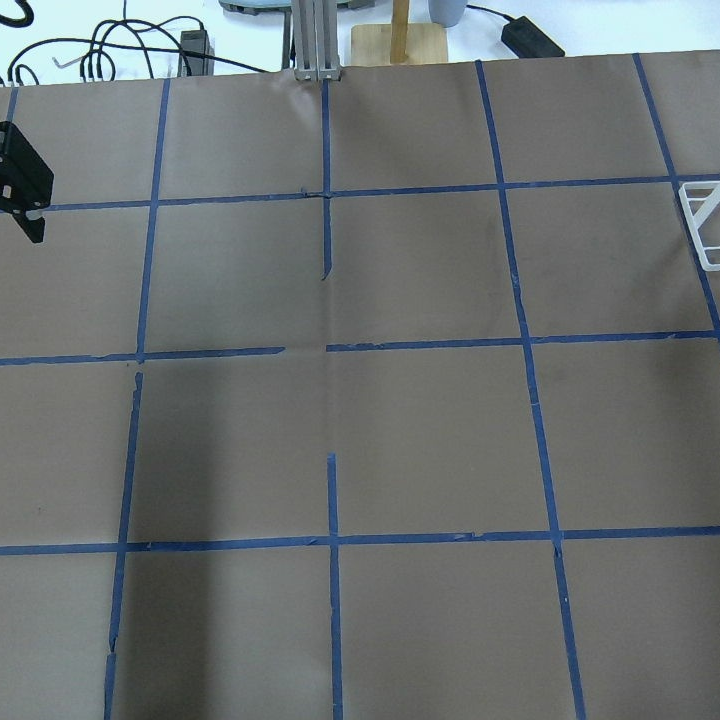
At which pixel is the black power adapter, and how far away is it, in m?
(522, 36), 1.164 m
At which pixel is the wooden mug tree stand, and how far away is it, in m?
(399, 41), 1.141 m
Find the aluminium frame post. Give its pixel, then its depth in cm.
(315, 22), 97.2 cm
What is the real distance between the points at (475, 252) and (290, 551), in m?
0.457
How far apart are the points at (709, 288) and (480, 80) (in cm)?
44.4
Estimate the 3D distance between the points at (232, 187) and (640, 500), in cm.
66.4
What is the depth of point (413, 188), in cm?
98.0
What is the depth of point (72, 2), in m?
1.291
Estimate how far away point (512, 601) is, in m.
0.748
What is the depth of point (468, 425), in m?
0.833
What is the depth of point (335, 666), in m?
0.728
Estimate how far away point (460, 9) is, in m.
1.175
